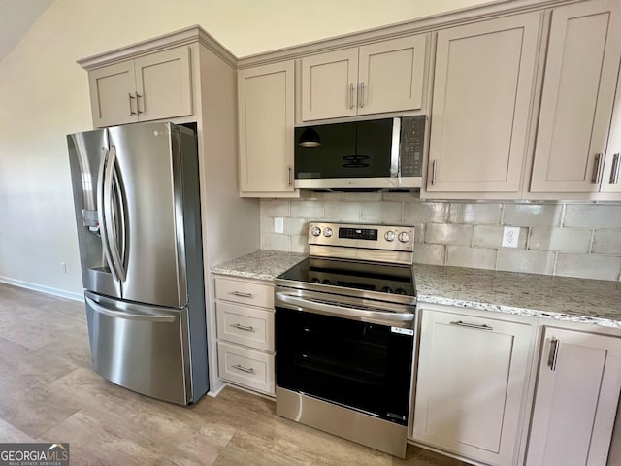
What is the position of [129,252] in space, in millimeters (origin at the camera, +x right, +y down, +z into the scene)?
(-1135, 125, 1622)

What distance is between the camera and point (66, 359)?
7.41ft

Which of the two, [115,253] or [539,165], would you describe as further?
[115,253]

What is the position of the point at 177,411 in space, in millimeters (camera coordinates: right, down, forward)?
(-894, 1193, 1733)

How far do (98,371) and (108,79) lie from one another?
212 centimetres

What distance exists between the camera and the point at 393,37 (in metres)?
1.47

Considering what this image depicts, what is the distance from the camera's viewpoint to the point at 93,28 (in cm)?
278

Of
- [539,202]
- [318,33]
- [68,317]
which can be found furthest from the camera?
[68,317]

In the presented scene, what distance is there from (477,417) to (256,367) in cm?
129

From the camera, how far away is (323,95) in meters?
1.66

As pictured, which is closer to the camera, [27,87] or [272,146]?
[272,146]

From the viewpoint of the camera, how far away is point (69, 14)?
287cm

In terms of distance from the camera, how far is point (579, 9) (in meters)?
1.19

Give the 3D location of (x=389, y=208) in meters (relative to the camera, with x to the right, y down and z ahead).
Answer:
(0.59, -0.18, 1.92)

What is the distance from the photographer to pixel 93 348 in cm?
191

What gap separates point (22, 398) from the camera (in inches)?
71.4

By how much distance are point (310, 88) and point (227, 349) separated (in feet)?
6.13

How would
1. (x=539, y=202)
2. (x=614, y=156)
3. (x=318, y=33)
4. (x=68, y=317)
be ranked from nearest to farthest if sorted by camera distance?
1. (x=614, y=156)
2. (x=539, y=202)
3. (x=318, y=33)
4. (x=68, y=317)

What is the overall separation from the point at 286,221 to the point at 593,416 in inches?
79.7

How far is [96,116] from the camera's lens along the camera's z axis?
1938 mm

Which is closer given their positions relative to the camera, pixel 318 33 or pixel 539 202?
pixel 539 202

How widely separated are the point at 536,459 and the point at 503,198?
1.27 meters

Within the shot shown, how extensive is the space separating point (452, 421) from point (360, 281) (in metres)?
0.85
